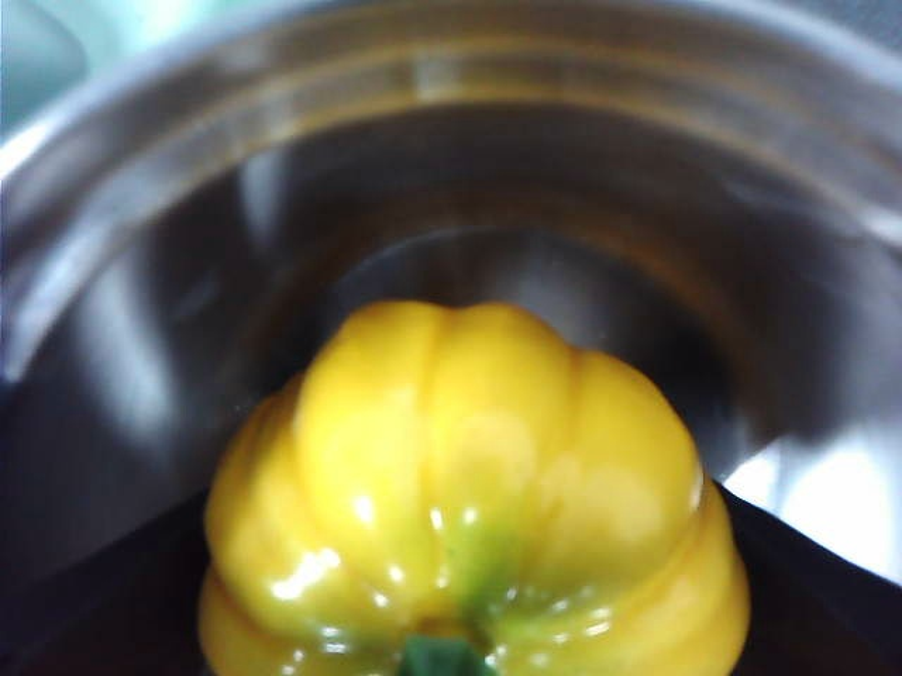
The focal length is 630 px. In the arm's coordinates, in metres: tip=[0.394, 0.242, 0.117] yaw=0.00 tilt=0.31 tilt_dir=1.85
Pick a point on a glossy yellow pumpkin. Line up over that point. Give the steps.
Glossy yellow pumpkin: at (472, 493)
Going straight down, the gripper lands at: (467, 488)
Gap right in the image ≈ 0.004 m
Gap up in the image ≈ 0.016 m
Image right, in the arm's axes = (cos(yaw), sin(yaw)) = (cos(0.00), sin(0.00)) = (1.000, 0.000)
Image up, in the arm's axes = (-sin(yaw), cos(yaw)) = (0.000, 1.000)
Move = gap right · image right + gap up · image up = 0.004 · (1.000, 0.000) + 0.016 · (0.000, 1.000) = (0.004, 0.016) m
Goal = tip + move = (0.394, 0.242) + (0.004, 0.016) = (0.398, 0.258) m
Distance to move = √(0.004² + 0.016²) = 0.016 m
Lined up to begin with (within 0.02 m)? 0.016 < 0.02, so yes
